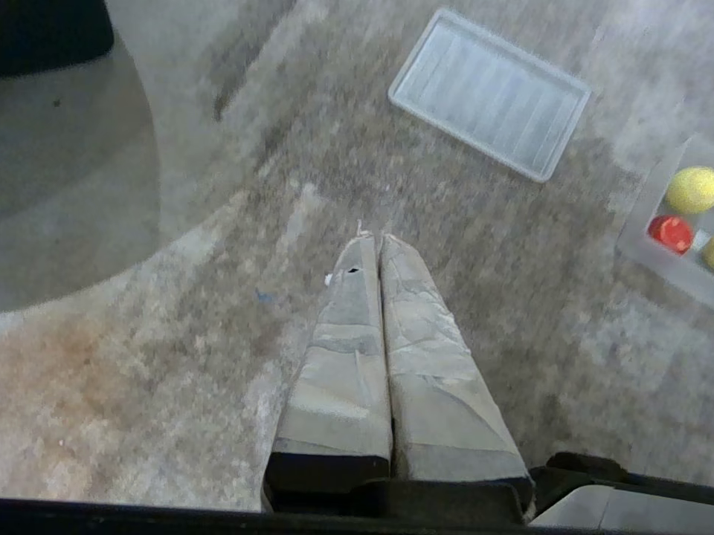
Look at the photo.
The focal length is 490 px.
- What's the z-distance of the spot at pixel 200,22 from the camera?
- around 72.9 cm
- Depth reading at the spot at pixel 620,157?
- around 76.5 cm
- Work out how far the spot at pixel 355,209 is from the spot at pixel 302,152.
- around 11.5 cm
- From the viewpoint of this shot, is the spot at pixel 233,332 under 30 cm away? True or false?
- false
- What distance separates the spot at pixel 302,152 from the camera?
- around 70.5 cm
